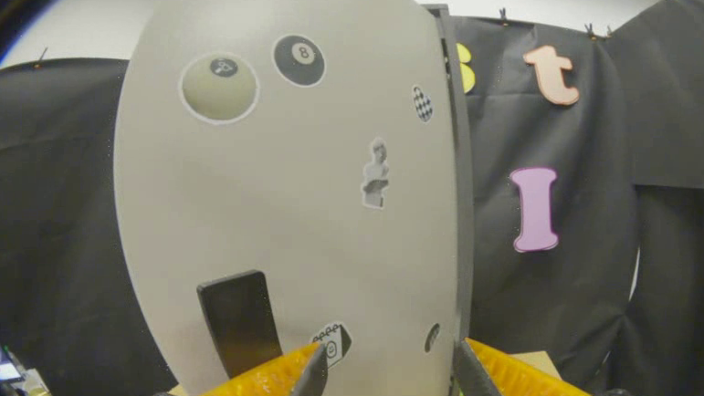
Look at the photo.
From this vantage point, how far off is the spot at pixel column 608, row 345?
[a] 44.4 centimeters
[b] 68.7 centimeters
b
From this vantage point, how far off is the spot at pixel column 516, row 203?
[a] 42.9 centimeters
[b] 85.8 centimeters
b
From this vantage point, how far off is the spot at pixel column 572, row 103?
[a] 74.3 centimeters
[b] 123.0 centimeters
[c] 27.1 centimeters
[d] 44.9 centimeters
a
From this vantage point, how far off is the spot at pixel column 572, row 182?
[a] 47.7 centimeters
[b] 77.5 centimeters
b
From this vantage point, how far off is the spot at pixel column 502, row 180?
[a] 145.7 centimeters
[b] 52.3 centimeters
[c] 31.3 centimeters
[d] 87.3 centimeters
d
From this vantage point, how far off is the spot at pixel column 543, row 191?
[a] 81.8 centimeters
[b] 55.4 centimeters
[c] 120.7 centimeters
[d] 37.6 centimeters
a
